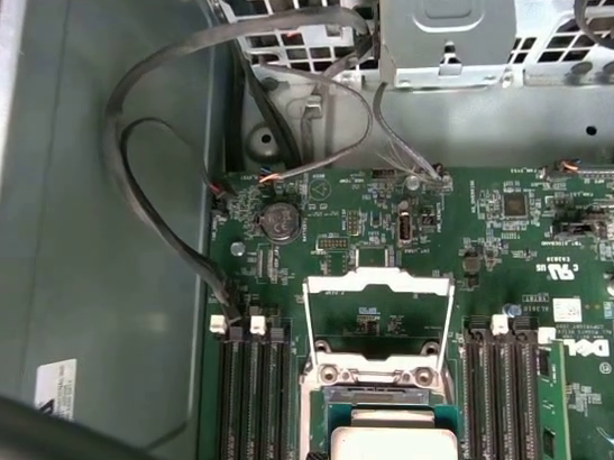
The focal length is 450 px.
The scene depth at the spot at (131, 306) is 17.3 centimetres.
The scene depth at the spot at (259, 238) is 24.4 centimetres.
The scene depth at the spot at (253, 374) is 22.7 centimetres.
The scene depth at the spot at (248, 97) is 28.3 centimetres.
The scene depth at the spot at (205, 387) is 23.1 centimetres.
The scene depth at the spot at (480, 81) is 16.8 centimetres.
The spot at (55, 378) is at a depth of 13.1 centimetres.
Straight-line distance, the spot at (131, 306) to the spot at (205, 387): 8.0 centimetres.
